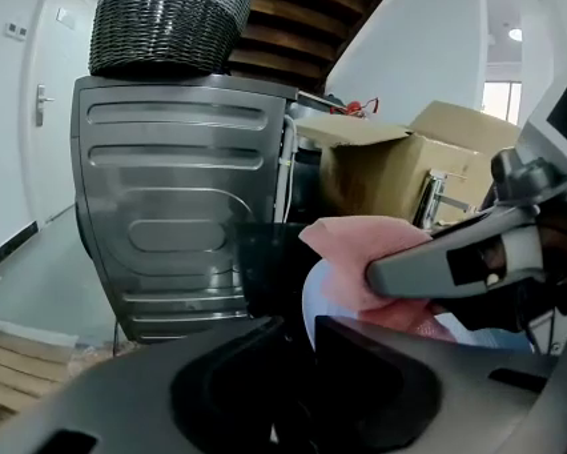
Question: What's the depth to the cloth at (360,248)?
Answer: Close to 13.7 centimeters.

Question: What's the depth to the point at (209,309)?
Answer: Close to 62.1 centimeters.

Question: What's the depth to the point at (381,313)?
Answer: Close to 12.7 centimeters.

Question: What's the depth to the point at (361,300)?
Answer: Close to 13.5 centimeters.

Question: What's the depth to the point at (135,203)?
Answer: Close to 42.7 centimeters.

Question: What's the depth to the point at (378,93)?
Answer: Close to 130.1 centimeters.

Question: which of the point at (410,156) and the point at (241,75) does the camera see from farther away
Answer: The point at (241,75) is farther.

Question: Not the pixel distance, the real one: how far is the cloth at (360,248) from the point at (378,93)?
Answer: Roughly 172.3 centimeters.

